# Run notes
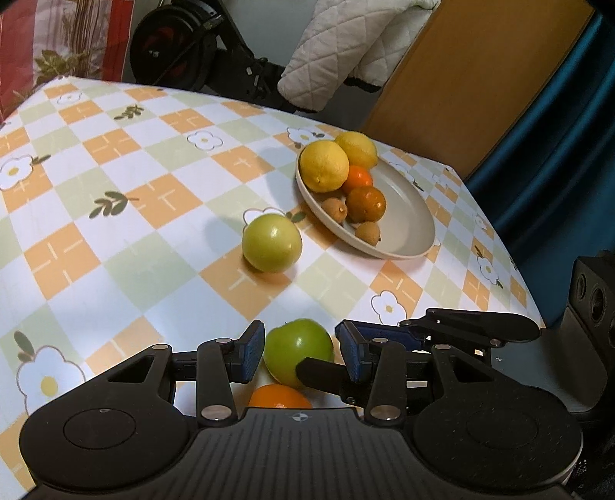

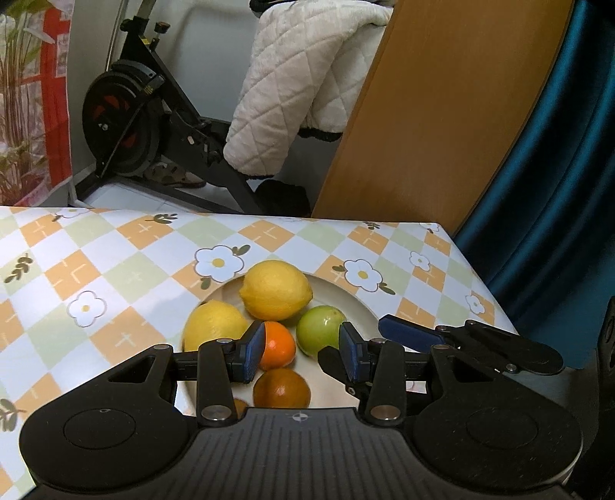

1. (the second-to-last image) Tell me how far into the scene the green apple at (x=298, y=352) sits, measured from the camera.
About 6.4 inches from the camera.
